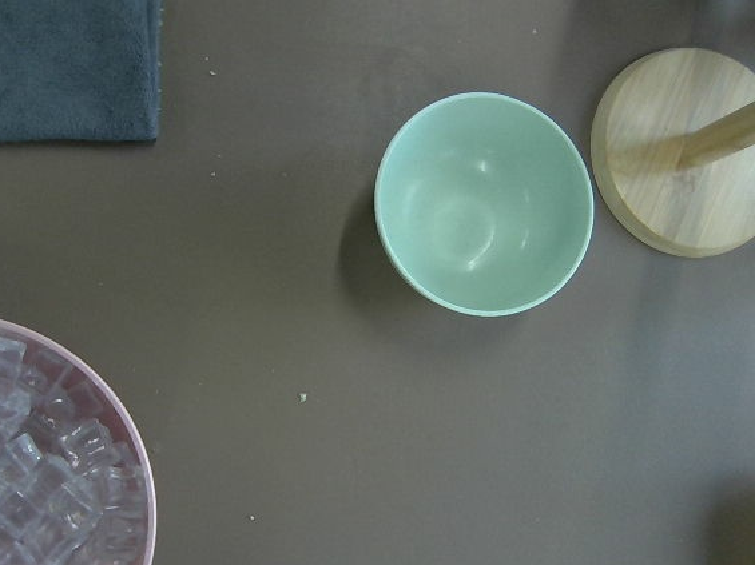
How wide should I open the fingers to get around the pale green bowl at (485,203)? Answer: Maybe 13 centimeters.
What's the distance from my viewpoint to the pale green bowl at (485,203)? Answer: 41 centimeters or so.
